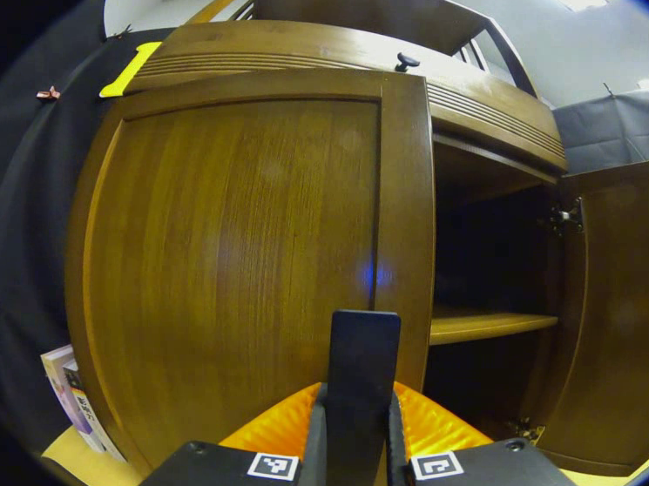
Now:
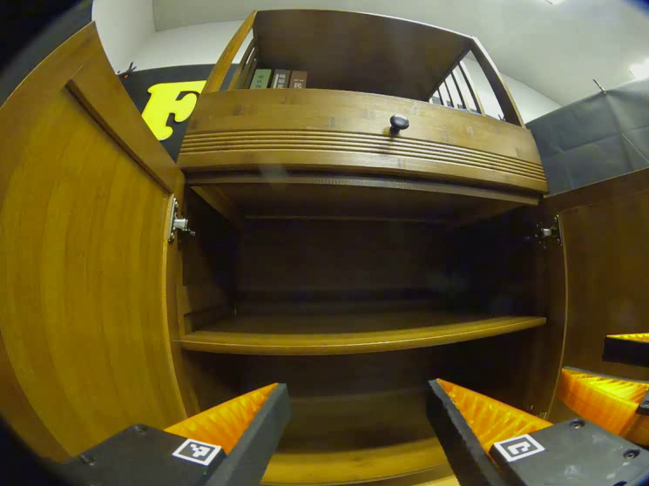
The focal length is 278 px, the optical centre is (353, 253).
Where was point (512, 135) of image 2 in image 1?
[532, 105]
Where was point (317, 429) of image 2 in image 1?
hidden
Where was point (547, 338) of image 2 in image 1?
[554, 343]
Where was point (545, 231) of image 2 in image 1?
[564, 214]
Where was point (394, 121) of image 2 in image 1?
[402, 58]
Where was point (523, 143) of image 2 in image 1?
[542, 116]
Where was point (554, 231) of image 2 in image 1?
[574, 215]
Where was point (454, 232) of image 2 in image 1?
[447, 215]
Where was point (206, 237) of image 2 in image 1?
hidden
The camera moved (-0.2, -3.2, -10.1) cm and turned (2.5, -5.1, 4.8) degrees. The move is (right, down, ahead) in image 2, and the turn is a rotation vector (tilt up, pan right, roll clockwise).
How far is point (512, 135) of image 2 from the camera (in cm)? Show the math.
In image 1: (532, 105)
Lens distortion: too large to triangulate
Depth by eye ≈ 39.2 cm
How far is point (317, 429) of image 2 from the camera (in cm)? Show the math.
In image 1: hidden, so can't triangulate
Depth by eye ≈ 47.6 cm
